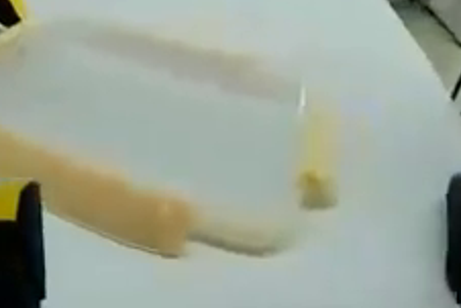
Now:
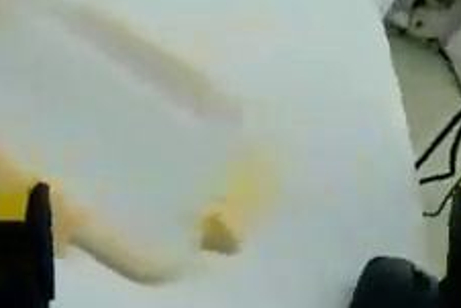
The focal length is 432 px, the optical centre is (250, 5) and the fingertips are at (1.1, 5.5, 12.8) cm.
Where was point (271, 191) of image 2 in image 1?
[343, 145]
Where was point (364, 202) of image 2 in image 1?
[423, 137]
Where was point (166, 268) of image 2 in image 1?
[276, 236]
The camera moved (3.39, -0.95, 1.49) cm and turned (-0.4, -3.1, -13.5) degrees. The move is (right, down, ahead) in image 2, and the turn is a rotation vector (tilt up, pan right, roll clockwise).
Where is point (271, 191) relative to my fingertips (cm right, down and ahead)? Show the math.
Same point in image 1: (343, 145)
Lens distortion: large, but it has little effect on this depth
Corrected for the turn = (343, 145) rotated by (0.4, 3.1, 13.5) degrees = (332, 164)
Disparity in x = 332 - 271 = 61 px
Pixels from centre = 332 - 250 = 82 px
Depth = (focal length × move right - pixels from centre × move ahead) / disparity = (432 × 3.39 - 82 × 1.49) / 61 = (1464.48 - 122.18) / 61 = 1342.3 / 61 = 22.0 cm
Right of the camera ≈ 1.2 cm
Down from the camera ≈ 10.1 cm
From the fingertips = (right, down, depth) - fingertips = (1.2, 10.1, 22.0) - (1.1, 5.5, 12.8) = (0.1, 4.6, 9.2) cm
Between the fingers? no
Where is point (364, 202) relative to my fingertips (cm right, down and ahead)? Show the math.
Same point in image 1: (423, 137)
Lens distortion: large, but it has little effect on this depth
Corrected for the turn = (423, 137) rotated by (0.4, 3.1, 13.5) degrees = (414, 177)
Disparity in x = 414 - 364 = 50 px
Pixels from centre = 414 - 250 = 164 px
Depth = (focal length × move right - pixels from centre × move ahead) / disparity = (432 × 3.39 - 164 × 1.49) / 50 = (1464.48 - 244.36) / 50 = 1220.12 / 50 = 24.4 cm
Right of the camera ≈ 7.1 cm
Down from the camera ≈ 12.4 cm
From the fingertips = (right, down, depth) - fingertips = (7.1, 12.4, 24.4) - (1.1, 5.5, 12.8) = (6.0, 6.9, 11.6) cm
Between the fingers? no
